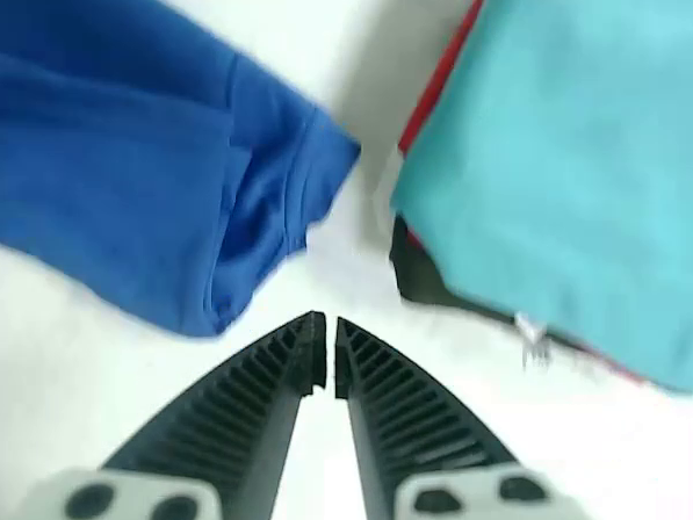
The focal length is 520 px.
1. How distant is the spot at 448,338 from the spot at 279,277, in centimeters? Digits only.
8.6
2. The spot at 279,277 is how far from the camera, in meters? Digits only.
0.234
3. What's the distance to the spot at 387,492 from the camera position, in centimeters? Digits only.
7.9
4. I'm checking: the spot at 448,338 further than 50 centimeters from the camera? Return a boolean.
False
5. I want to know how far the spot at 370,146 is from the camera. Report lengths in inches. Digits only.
9.2
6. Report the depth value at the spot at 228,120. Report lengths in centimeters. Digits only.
22.2
